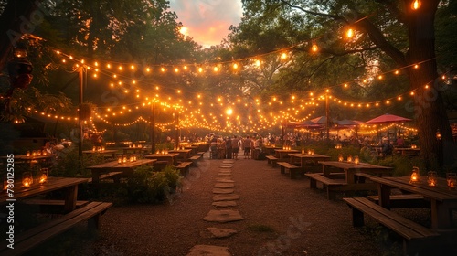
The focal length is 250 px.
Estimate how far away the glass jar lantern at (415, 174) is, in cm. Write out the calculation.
Opposite edges: (416, 166), (414, 182)
True size ≈ 27.3 cm
Apparent size = √((416 - 414)² + (182 - 166)²) = 16 px
Distance = focal length × true size / apparent size = 250 × 27.3 / 16 = 426.6 cm
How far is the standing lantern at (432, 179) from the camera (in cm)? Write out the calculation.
Opposite edges: (431, 170), (431, 186)
True size ≈ 24.9 cm
Apparent size = 186 - 170 = 16 px
Distance = focal length × true size / apparent size = 250 × 24.9 / 16 = 389.1 cm
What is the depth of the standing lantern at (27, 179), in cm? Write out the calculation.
Opposite edges: (27, 172), (27, 186)
True size ≈ 21.0 cm
Apparent size = 186 - 172 = 14 px
Distance = focal length × true size / apparent size = 250 × 21.0 / 14 = 375.0 cm
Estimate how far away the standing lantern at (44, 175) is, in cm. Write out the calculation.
Opposite edges: (45, 167), (43, 183)
True size ≈ 24.5 cm
Apparent size = √((45 - 43)² + (183 - 167)²) = 16 px
Distance = focal length × true size / apparent size = 250 × 24.5 / 16 = 382.8 cm
